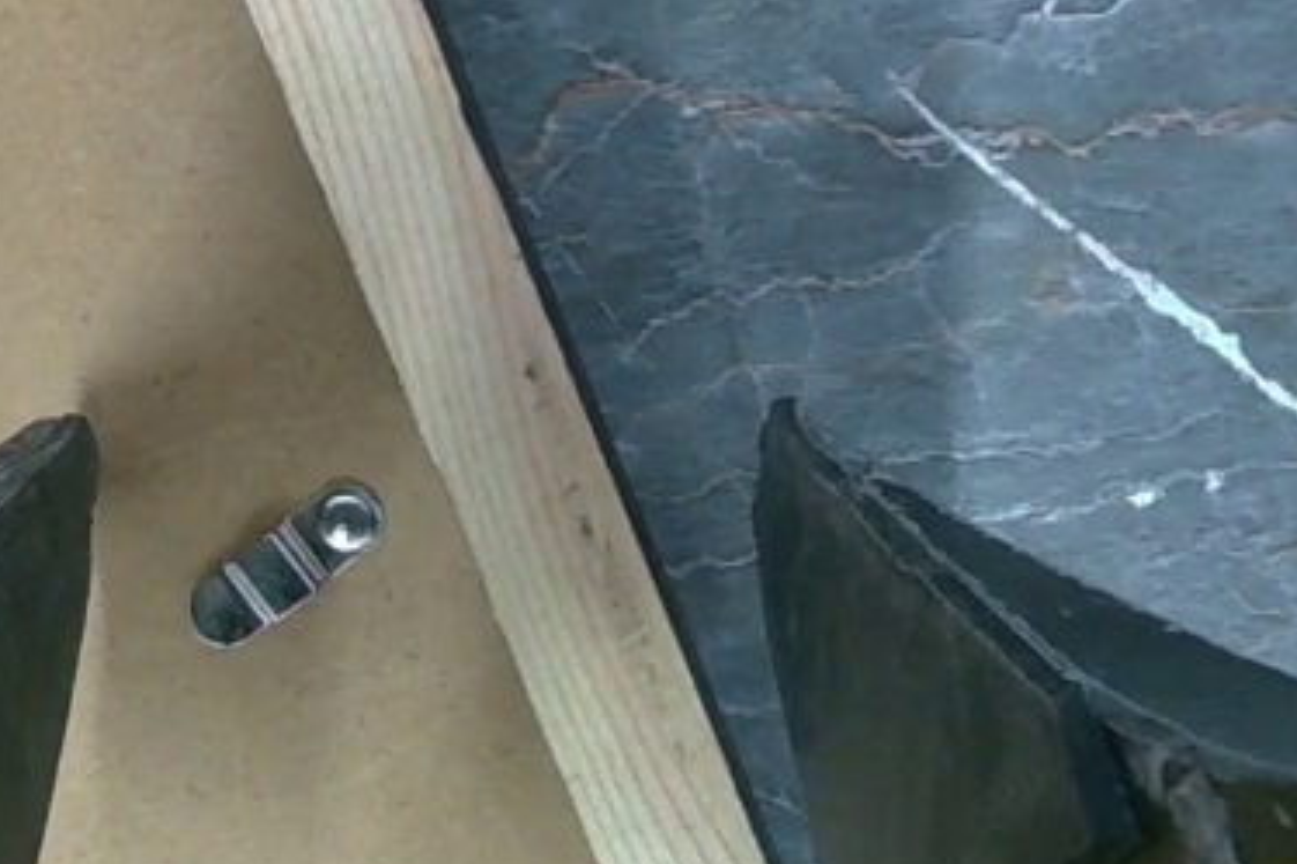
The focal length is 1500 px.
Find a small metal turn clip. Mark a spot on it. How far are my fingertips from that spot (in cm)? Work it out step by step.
Where the fingertips would meet: at (424, 448), depth ≈ 15.0 cm
Small metal turn clip: at (289, 560), depth ≈ 16.2 cm
Forward = object depth - fingertip depth = 16.2 - 15.0 = 1.2 cm
Right of the fingertips ≈ -1.5 cm
Down from the fingertips ≈ 1.4 cm
Straight-line distance = sqrt(forward^2 + right^2 + down^2) = sqrt(1.2^2 + (-1.5)^2 + 1.4^2) = 2.4 cm
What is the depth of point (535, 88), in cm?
15.6
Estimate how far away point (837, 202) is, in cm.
15.4
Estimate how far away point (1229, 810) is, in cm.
6.0
